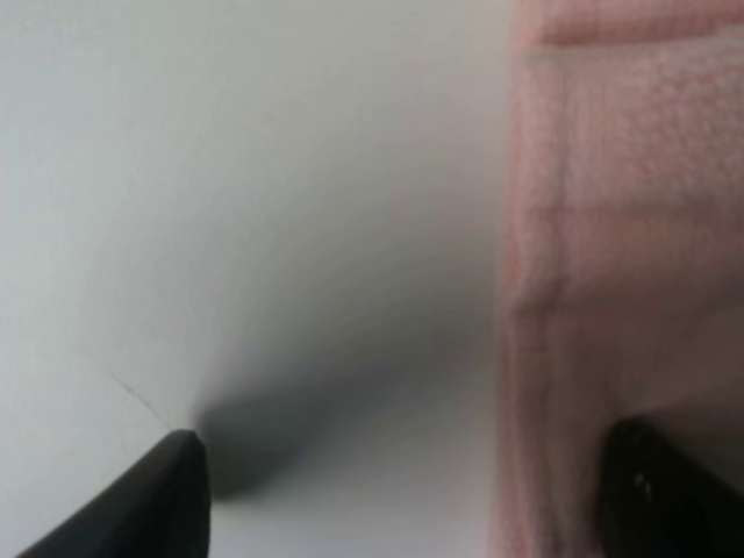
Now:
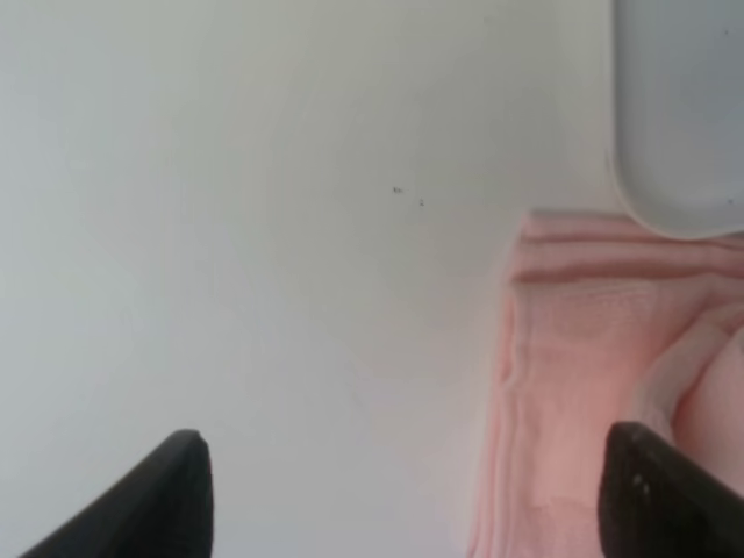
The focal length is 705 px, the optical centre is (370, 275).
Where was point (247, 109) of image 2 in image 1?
out of view
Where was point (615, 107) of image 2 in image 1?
out of view
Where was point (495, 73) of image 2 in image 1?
out of view
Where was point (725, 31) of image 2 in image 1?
out of view
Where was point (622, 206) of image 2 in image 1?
out of view
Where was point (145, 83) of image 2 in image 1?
out of view
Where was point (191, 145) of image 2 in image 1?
out of view
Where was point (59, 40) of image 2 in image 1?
out of view
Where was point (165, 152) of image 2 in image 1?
out of view
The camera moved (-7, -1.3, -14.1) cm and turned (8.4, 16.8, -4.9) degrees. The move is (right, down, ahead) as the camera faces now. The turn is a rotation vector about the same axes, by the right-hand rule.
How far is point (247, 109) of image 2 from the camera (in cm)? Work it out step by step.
Match in image 1: out of view, so can't triangulate
Depth by eye ≈ 20.1 cm
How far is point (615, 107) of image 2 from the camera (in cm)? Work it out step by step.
Match in image 1: out of view, so can't triangulate
Depth by eye ≈ 22.4 cm
